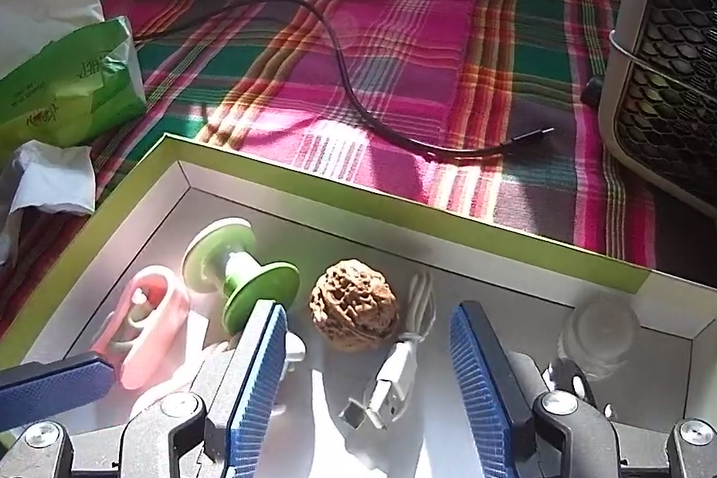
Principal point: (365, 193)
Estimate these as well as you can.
Question: Provide the 3D position vector of the walnut in the camera's frame, axes x right, y up, z backward, in m.
Answer: (-0.004, -0.033, -0.150)

